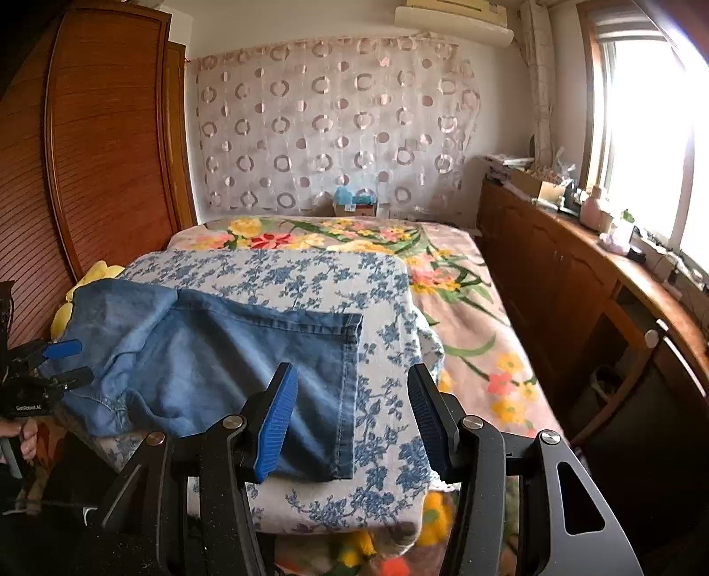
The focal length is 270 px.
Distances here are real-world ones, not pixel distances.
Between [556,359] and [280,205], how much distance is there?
2.281 meters

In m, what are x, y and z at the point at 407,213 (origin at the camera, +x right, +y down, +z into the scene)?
(0.446, -0.737, 2.151)

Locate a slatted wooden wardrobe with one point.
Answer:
[89,155]

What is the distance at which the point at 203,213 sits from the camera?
2189mm

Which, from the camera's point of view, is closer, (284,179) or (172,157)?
(172,157)

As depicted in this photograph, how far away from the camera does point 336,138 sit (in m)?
1.832

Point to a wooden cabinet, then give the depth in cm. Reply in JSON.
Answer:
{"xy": [576, 288], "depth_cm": 100.8}

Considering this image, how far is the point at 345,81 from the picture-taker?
1543 mm

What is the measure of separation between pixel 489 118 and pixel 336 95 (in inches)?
48.09

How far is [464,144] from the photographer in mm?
1772

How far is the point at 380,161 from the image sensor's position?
1937 mm

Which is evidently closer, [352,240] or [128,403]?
[128,403]

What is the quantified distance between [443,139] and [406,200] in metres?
0.607

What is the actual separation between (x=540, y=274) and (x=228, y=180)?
2.440m

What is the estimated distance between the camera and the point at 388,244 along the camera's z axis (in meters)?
1.265

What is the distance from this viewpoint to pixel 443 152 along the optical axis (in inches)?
72.07

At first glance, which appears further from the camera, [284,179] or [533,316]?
[284,179]

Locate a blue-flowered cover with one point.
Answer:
[310, 277]

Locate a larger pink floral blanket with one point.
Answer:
(461, 284)

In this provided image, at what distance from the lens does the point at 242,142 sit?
5.959 feet

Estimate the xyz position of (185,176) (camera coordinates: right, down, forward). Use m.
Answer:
(-0.924, -0.693, 1.173)
